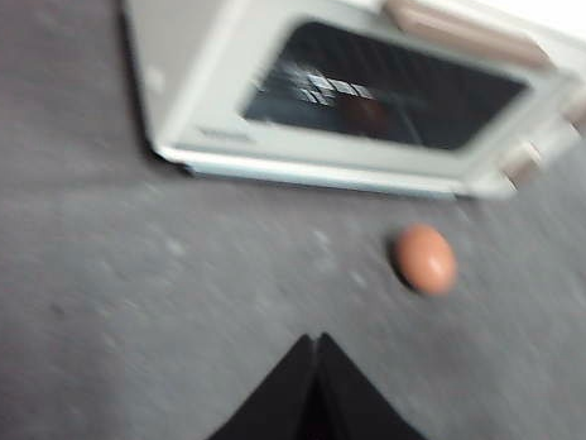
The true width of the egg at [426, 259] is 0.053 metres.
